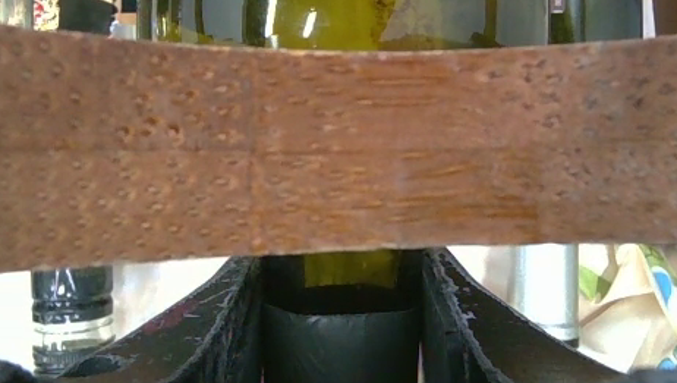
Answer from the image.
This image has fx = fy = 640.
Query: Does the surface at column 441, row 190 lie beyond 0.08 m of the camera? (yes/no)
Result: no
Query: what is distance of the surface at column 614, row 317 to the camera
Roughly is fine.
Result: approximately 0.28 m
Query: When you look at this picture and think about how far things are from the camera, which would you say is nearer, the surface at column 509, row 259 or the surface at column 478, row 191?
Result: the surface at column 478, row 191
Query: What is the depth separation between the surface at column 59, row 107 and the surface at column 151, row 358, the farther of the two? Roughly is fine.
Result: approximately 0.04 m
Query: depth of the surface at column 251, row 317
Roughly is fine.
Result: approximately 0.10 m
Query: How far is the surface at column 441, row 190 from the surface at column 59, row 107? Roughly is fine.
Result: approximately 0.03 m
